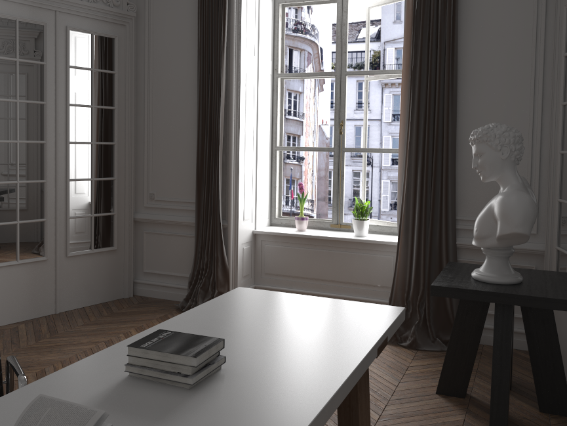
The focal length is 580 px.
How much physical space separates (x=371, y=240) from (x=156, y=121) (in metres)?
2.36

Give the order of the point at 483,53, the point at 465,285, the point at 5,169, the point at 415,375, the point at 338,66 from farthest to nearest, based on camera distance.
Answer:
the point at 338,66, the point at 5,169, the point at 483,53, the point at 415,375, the point at 465,285

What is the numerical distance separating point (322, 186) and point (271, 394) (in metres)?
6.90

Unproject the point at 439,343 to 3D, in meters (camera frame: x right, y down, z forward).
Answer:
(1.18, 0.98, 4.43)

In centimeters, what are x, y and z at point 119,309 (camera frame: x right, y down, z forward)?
(-149, 87, 536)

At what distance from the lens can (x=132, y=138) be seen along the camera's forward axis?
5.61 m

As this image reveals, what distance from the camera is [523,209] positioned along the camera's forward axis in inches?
121

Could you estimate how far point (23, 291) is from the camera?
16.2ft

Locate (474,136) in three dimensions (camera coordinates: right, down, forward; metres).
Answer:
(1.12, -0.45, 3.36)

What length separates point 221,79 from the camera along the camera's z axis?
519cm

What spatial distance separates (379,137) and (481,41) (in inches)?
156

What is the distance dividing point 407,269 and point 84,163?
3.00 meters

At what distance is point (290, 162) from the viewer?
8.69 metres

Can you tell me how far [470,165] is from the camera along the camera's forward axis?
4.49 metres

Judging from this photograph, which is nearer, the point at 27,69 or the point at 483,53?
the point at 483,53

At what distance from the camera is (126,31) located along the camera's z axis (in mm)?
5442

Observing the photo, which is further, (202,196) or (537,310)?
(202,196)

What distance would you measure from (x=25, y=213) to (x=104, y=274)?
0.99 m

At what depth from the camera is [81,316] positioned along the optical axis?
5.12 metres

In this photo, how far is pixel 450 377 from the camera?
11.8ft

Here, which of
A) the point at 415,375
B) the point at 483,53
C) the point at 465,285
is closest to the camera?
the point at 465,285

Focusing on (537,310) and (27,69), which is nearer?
(537,310)

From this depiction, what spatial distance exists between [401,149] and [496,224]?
149 cm
